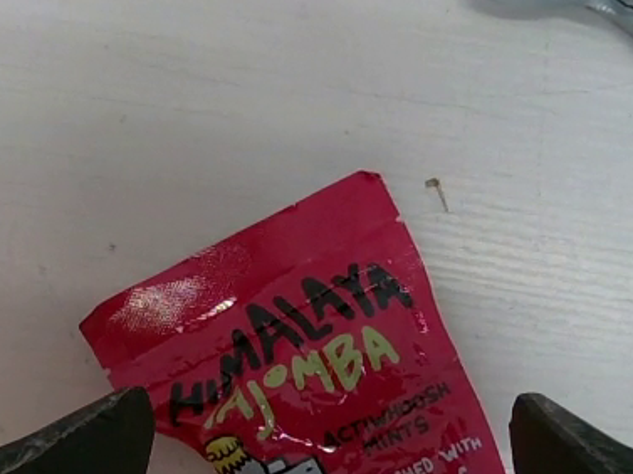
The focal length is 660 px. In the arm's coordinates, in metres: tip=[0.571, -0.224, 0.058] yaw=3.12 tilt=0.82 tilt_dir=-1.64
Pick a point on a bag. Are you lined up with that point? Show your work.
Bag: pixel (291, 352)
Spot straight below the gripper: (327, 394)
Error right in the picture ≈ -0.009 m
Error up in the picture ≈ 0.011 m
Picture right, in the arm's axes = (cos(yaw), sin(yaw)) = (cos(3.12), sin(3.12)) = (-1.000, 0.022)
Picture up, in the arm's axes = (-sin(yaw), cos(yaw)) = (-0.022, -1.000)
Move = error right * picture right + error up * picture up = -0.009 * (-1.000, 0.022) + 0.011 * (-0.022, -1.000) = (0.009, -0.011) m
Target = tip + move = (0.571, -0.224) + (0.009, -0.011) = (0.580, -0.235) m
Distance to move = sqrt(0.009^2 + (-0.011)^2) = 0.014 m
Lined up (within 0.02 m)? 0.014 < 0.02, so yes
